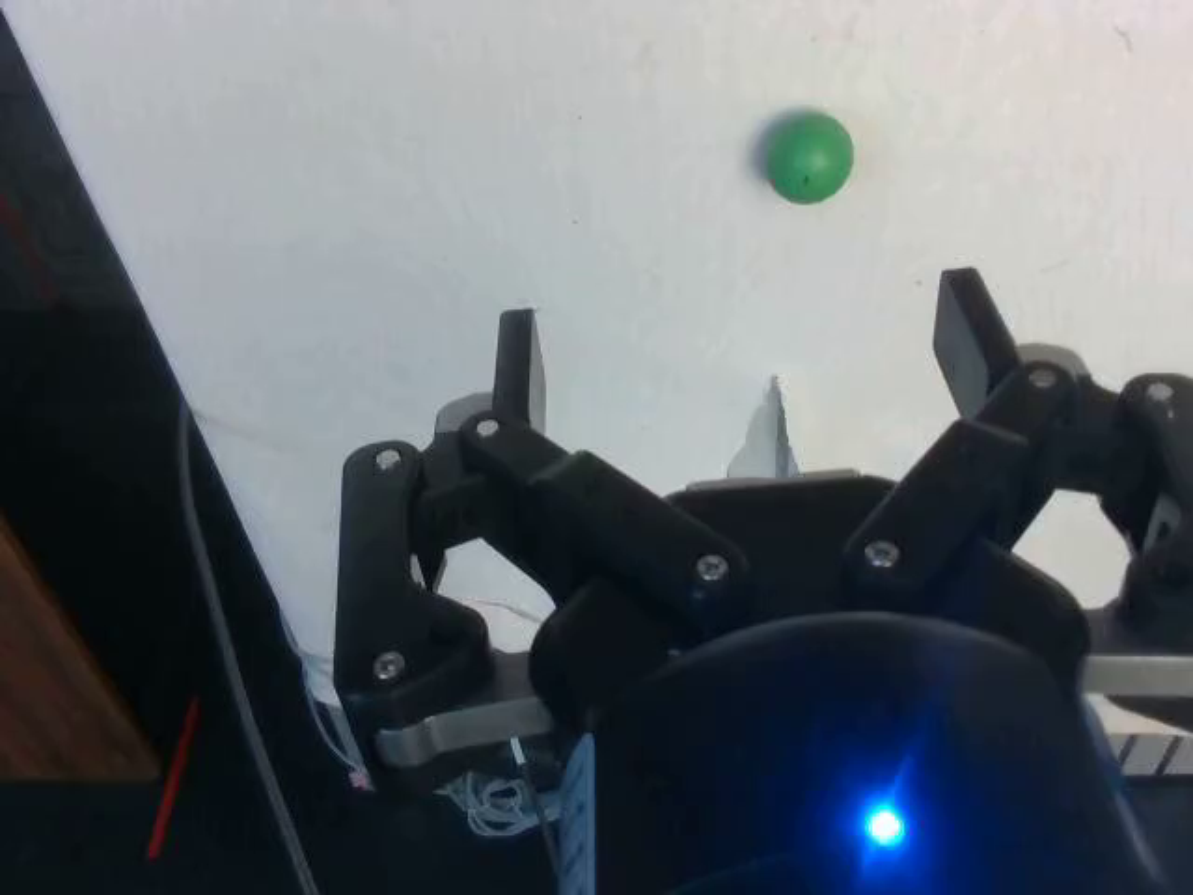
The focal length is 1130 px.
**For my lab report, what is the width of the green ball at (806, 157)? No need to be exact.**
The width across the green ball at (806, 157) works out to 4 centimetres.

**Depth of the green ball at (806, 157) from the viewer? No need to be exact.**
The camera sees the green ball at (806, 157) at a depth of 55 centimetres.

